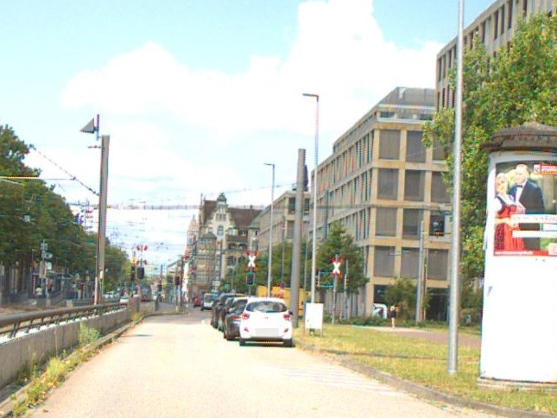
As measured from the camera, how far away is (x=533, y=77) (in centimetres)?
6198

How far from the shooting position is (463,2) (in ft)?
84.9

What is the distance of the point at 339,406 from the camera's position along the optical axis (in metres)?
20.8

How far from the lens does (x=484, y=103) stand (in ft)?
235

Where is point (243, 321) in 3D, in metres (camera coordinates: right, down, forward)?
(-1.11, 3.41, 44.15)

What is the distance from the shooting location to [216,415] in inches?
734

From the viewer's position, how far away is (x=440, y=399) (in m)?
21.8

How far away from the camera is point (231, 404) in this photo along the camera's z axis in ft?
67.9

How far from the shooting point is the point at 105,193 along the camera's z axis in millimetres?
49641

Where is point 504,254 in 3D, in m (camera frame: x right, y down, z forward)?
(3.65, 0.71, 22.76)

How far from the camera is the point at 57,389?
72.8 feet
